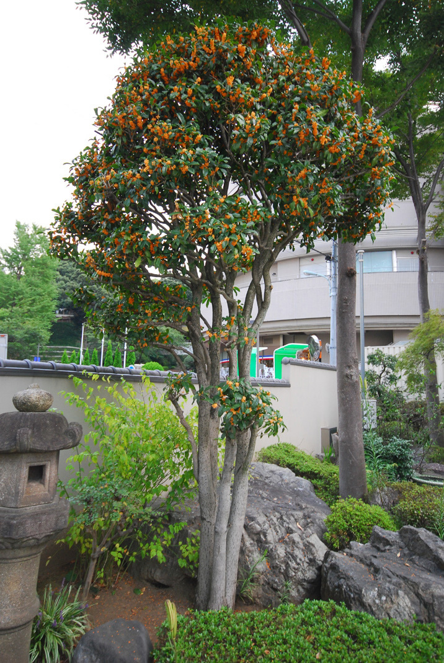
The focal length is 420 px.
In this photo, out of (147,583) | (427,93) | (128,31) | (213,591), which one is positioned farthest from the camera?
(427,93)

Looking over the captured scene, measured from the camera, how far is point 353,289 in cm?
663

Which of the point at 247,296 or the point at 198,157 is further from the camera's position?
the point at 247,296

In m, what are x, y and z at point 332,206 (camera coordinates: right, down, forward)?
(1.02, -1.15, 3.88)

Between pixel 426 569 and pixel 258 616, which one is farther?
pixel 426 569

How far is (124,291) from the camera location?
4.33 m

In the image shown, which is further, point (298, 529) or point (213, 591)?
point (298, 529)

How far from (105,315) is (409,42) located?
7.57 meters

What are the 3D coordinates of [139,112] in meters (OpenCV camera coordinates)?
(-0.71, -1.87, 3.60)

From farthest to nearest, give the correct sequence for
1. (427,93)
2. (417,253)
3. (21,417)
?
(417,253)
(427,93)
(21,417)

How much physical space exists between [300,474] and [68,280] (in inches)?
1349

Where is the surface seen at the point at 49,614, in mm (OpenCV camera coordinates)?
(-1417, 2321, 3467)

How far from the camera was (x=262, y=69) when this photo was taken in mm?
3797

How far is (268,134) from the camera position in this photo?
386cm

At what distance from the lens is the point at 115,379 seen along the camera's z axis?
205 inches

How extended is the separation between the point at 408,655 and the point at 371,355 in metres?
12.8

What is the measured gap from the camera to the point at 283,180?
368 centimetres

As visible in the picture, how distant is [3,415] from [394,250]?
23.2 m

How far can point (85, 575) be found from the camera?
430 centimetres

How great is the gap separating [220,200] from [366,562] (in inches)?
137

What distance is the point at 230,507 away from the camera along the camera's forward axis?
12.8 feet

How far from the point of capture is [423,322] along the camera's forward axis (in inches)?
473

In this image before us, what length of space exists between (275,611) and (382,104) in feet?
30.6
